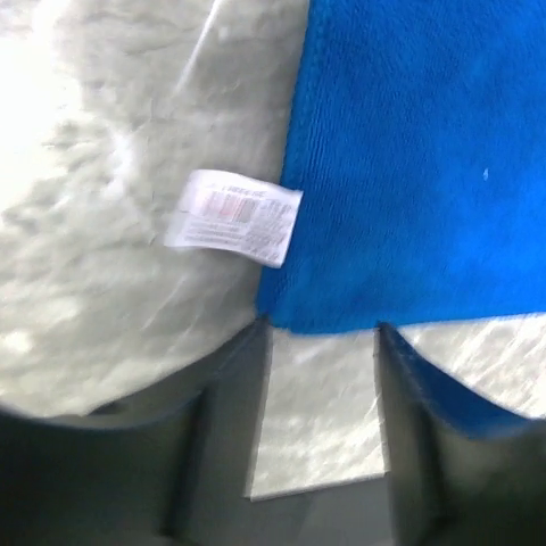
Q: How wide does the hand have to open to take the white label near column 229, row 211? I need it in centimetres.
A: 2.5 centimetres
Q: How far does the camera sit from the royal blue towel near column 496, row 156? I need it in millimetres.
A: 160 millimetres
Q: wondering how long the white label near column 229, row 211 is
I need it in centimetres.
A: 3.6 centimetres
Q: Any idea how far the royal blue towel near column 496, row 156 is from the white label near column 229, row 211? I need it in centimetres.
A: 9.6 centimetres
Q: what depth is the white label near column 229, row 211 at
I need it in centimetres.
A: 13.8 centimetres
